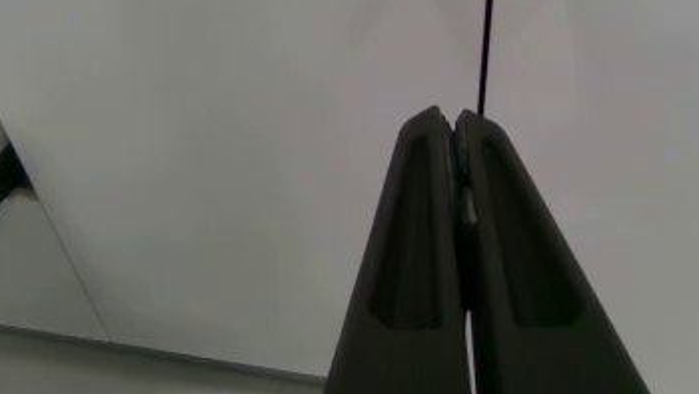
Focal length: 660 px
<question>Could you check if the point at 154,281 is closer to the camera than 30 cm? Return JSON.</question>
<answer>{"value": false}</answer>
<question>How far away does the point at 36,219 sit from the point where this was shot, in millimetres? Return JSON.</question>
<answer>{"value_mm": 637}</answer>
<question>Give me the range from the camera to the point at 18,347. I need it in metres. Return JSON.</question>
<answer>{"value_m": 0.891}</answer>
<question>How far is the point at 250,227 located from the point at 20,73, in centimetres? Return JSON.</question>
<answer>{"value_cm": 21.2}</answer>
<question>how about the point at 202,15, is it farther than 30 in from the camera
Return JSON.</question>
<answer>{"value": false}</answer>
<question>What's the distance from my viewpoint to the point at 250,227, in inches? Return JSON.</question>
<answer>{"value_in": 22.4}</answer>
